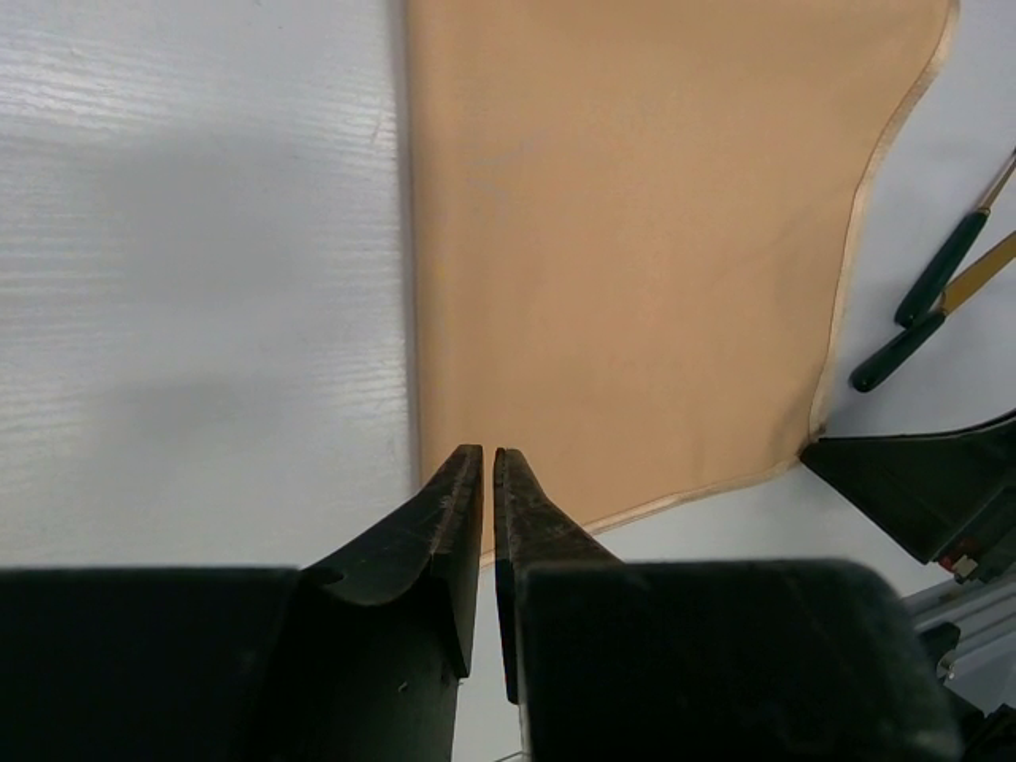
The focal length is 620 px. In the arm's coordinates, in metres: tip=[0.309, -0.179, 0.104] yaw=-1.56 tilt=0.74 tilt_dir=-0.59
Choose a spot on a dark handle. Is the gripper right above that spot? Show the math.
Dark handle: at (932, 281)
Spot straight below the gripper: (379, 368)
Offset right in the picture ~ 0.335 m
Offset up in the picture ~ 0.011 m
Picture right, in the arm's axes = (cos(yaw), sin(yaw)) = (cos(-1.56), sin(-1.56)) = (0.011, -1.000)
Picture up, in the arm's axes = (-sin(yaw), cos(yaw)) = (1.000, 0.011)
Move = offset right * picture right + offset up * picture up = 0.335 * (0.011, -1.000) + 0.011 * (1.000, 0.011) = (0.015, -0.335) m
Target = tip + move = (0.309, -0.179) + (0.015, -0.335) = (0.324, -0.514) m
Length of the move = sqrt(0.015**2 + (-0.335)**2) = 0.335 m
Lined up (within 0.02 m)? 0.335 >= 0.02, so no
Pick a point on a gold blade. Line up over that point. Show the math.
Gold blade: at (989, 265)
Spot straight below the gripper: (379, 368)
Offset right in the picture ~ 0.403 m
Offset up in the picture ~ 0.017 m
Picture right, in the arm's axes = (cos(yaw), sin(yaw)) = (cos(-1.56), sin(-1.56)) = (0.011, -1.000)
Picture up, in the arm's axes = (-sin(yaw), cos(yaw)) = (1.000, 0.011)
Move = offset right * picture right + offset up * picture up = 0.403 * (0.011, -1.000) + 0.017 * (1.000, 0.011) = (0.021, -0.403) m
Target = tip + move = (0.309, -0.179) + (0.021, -0.403) = (0.330, -0.582) m
Length of the move = sqrt(0.021**2 + (-0.403)**2) = 0.404 m
Lined up already (within 0.02 m)? 0.404 >= 0.02, so no
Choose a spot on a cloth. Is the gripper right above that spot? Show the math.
Cloth: at (643, 170)
Spot straight below the gripper: (379, 368)
Offset right in the picture ~ 0.113 m
Offset up in the picture ~ 0.070 m
Picture right, in the arm's axes = (cos(yaw), sin(yaw)) = (cos(-1.56), sin(-1.56)) = (0.011, -1.000)
Picture up, in the arm's axes = (-sin(yaw), cos(yaw)) = (1.000, 0.011)
Move = offset right * picture right + offset up * picture up = 0.113 * (0.011, -1.000) + 0.070 * (1.000, 0.011) = (0.071, -0.112) m
Target = tip + move = (0.309, -0.179) + (0.071, -0.112) = (0.380, -0.291) m
Length of the move = sqrt(0.071**2 + (-0.112)**2) = 0.133 m
Lined up (within 0.02 m)? 0.133 >= 0.02, so no
